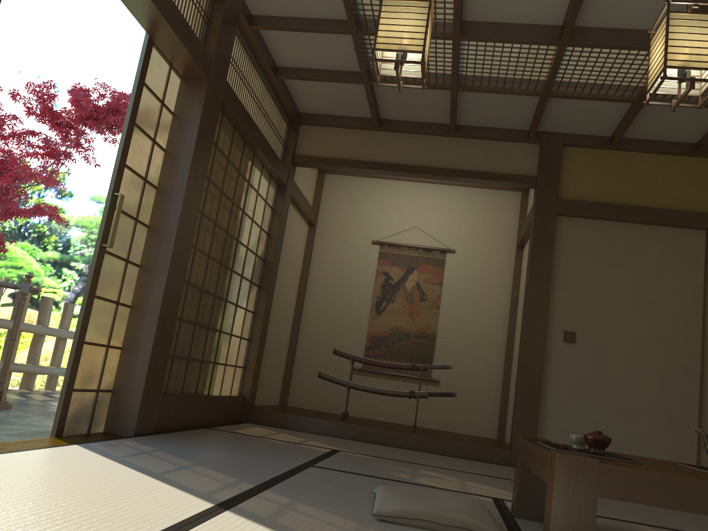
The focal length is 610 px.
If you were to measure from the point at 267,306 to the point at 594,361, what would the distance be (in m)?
2.93

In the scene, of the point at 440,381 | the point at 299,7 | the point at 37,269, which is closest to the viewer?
the point at 299,7

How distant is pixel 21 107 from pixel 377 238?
20.7ft

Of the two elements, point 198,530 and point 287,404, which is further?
point 287,404

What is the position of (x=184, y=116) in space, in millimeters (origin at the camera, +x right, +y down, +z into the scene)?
(-1066, -940, 3868)

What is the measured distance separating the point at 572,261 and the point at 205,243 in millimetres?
3188

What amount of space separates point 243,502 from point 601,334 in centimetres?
400

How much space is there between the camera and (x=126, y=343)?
3.60 meters

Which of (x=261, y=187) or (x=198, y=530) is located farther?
(x=261, y=187)

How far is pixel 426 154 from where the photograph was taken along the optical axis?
5834 millimetres

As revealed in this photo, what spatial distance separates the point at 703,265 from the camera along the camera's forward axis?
528cm

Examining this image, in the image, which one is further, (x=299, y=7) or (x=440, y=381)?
(x=440, y=381)

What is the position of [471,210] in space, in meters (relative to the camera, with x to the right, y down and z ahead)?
(1.36, -0.63, 7.05)

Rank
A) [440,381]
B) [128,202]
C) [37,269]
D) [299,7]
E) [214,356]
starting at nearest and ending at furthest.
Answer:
[128,202]
[299,7]
[214,356]
[440,381]
[37,269]

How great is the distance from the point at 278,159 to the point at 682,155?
3.62 metres

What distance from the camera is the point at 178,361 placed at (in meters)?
4.16

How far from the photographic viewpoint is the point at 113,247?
3.42 m

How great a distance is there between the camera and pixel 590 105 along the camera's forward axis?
506cm

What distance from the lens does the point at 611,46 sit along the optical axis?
4081mm

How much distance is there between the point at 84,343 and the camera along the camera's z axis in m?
3.24

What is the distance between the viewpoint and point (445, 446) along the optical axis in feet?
17.1

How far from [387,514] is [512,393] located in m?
4.27

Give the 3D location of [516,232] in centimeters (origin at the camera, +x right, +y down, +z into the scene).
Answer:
(183, -37, 693)
